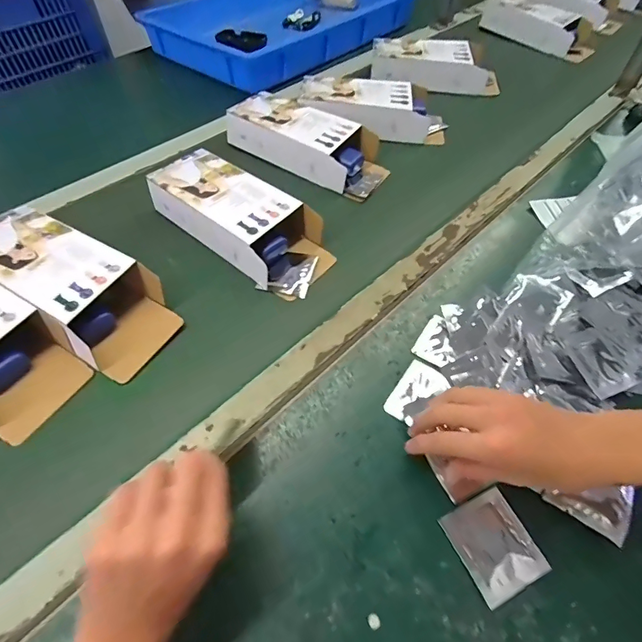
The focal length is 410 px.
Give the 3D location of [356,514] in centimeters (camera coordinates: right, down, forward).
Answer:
(3.0, 16.6, 35.0)

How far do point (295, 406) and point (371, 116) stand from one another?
0.518 metres

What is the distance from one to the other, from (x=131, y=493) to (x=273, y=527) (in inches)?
5.30

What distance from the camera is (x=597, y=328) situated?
44.7 cm

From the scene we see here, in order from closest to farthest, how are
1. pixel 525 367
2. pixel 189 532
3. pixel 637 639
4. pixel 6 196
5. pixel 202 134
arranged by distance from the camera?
pixel 189 532, pixel 637 639, pixel 525 367, pixel 202 134, pixel 6 196

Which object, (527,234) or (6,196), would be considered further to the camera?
(6,196)

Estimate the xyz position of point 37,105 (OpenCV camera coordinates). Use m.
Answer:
(-1.069, -0.815, 1.538)

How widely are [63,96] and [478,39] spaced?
1.476 metres

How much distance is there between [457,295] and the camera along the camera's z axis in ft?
1.611

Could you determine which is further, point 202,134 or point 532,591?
point 202,134

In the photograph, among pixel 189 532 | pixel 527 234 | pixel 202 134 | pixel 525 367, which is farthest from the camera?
pixel 202 134

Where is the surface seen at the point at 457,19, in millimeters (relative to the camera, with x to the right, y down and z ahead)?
(325, -719, 970)

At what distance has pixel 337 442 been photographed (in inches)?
15.32

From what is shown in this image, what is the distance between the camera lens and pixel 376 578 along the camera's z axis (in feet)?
1.064

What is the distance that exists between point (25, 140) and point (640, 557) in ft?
6.799

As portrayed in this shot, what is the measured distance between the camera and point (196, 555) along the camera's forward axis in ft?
0.800

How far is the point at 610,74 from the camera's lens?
0.991 metres

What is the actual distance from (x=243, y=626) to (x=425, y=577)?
14.4 cm

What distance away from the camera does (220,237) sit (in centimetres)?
50.2

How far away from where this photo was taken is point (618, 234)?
1.572ft

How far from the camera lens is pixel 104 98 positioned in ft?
5.195

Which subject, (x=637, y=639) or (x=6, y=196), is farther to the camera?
(x=6, y=196)

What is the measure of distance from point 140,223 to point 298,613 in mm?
613
